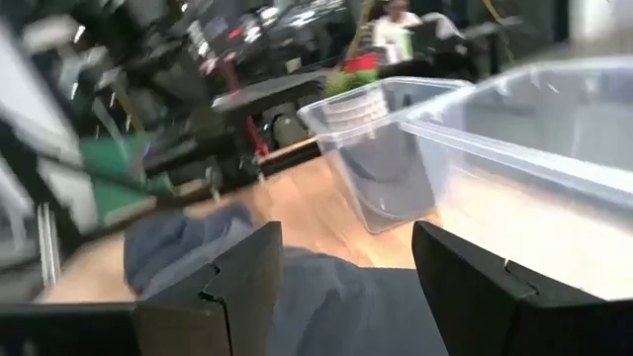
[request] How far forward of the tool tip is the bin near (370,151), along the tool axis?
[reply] I'd say 26.9 centimeters.
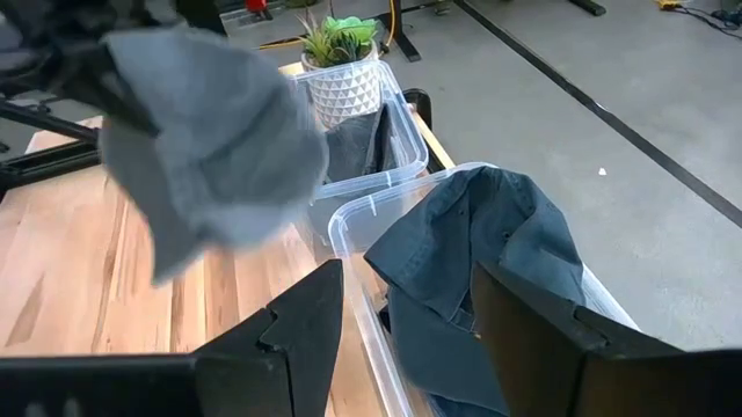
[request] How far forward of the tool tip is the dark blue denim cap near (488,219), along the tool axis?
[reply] I'd say 22.1 centimeters.
